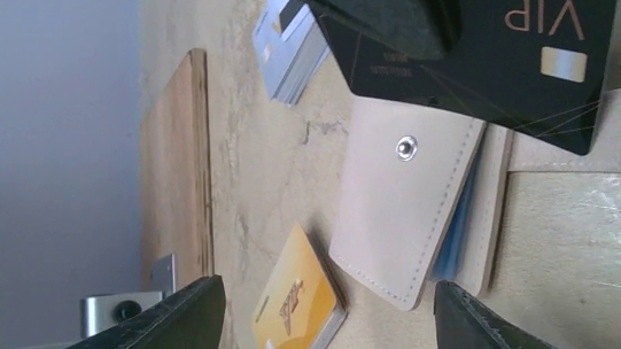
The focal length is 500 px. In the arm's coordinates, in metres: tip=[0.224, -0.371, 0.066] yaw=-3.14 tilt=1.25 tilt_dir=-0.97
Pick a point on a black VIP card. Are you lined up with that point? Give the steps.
Black VIP card: pixel (517, 76)
Spot straight below the gripper: (417, 288)
Error right in the picture ≈ 0.043 m
Error up in the picture ≈ 0.060 m
Picture right, in the arm's axes = (cos(yaw), sin(yaw)) = (cos(-3.14), sin(-3.14)) = (-1.000, -0.002)
Picture up, in the arm's axes = (-sin(yaw), cos(yaw)) = (0.002, -1.000)
Move = error right * picture right + error up * picture up = 0.043 * (-1.000, -0.002) + 0.060 * (0.002, -1.000) = (-0.043, -0.060) m
New position = tip + move = (0.224, -0.371) + (-0.043, -0.060) = (0.181, -0.431) m
Distance to move = sqrt((-0.043)^2 + (-0.060)^2) = 0.074 m
Lined up (within 0.02 m)? 0.074 >= 0.02, so no
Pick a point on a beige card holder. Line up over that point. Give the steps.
Beige card holder: pixel (412, 144)
Spot straight below the gripper: (417, 288)
Error right in the picture ≈ -0.006 m
Error up in the picture ≈ 0.050 m
Picture right, in the arm's axes = (cos(yaw), sin(yaw)) = (cos(-3.14), sin(-3.14)) = (-1.000, -0.002)
Picture up, in the arm's axes = (-sin(yaw), cos(yaw)) = (0.002, -1.000)
Move = error right * picture right + error up * picture up = -0.006 * (-1.000, -0.002) + 0.050 * (0.002, -1.000) = (0.006, -0.050) m
New position = tip + move = (0.224, -0.371) + (0.006, -0.050) = (0.230, -0.421) m
Distance to move = sqrt(0.006^2 + (-0.050)^2) = 0.050 m
Lined up to begin with (within 0.02 m)? 0.050 >= 0.02, so no
